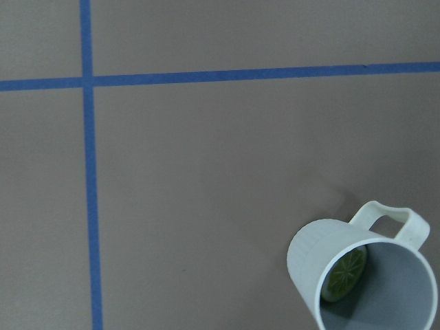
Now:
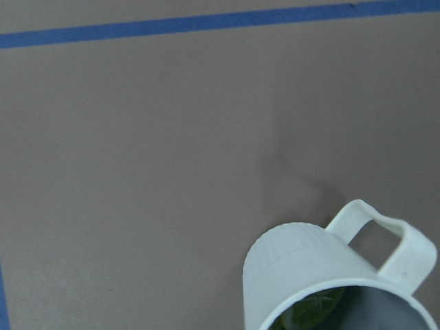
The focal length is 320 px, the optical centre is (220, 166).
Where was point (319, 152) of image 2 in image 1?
[342, 168]
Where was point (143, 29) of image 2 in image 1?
[219, 77]
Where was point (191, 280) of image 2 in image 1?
[247, 263]
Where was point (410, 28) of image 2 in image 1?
[404, 83]
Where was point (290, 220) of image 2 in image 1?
[322, 217]
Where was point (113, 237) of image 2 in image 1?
[189, 228]
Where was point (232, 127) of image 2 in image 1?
[281, 148]
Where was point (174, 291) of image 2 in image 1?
[234, 272]
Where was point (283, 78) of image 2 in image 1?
[317, 114]
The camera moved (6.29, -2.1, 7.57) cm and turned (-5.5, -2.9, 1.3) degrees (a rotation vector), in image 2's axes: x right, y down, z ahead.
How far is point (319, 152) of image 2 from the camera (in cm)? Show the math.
In image 1: (342, 168)
Lens distortion: small
Corrected for the turn = (342, 168) rotated by (5.5, 2.9, -1.3) degrees = (361, 134)
Shift in x = 361 - 319 = 42 px
Pixels from centre = 361 - 220 = 141 px
Depth = (focal length × move right - pixels from centre × move ahead) / shift = (320 × 6.29 - 141 × 7.57) / 42 = (2012.8 - 1067.37) / 42 = 945.43 / 42 = 22.5 cm
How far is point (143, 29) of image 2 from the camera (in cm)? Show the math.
In image 1: (219, 77)
Lens distortion: small
Corrected for the turn = (219, 77) rotated by (5.5, 2.9, -1.3) degrees = (233, 43)
Shift in x = 233 - 143 = 90 px
Pixels from centre = 233 - 220 = 13 px
Depth = (focal length × move right - pixels from centre × move ahead) / shift = (320 × 6.29 - 13 × 7.57) / 90 = (2012.8 - 98.41) / 90 = 1914.39 / 90 = 21.3 cm
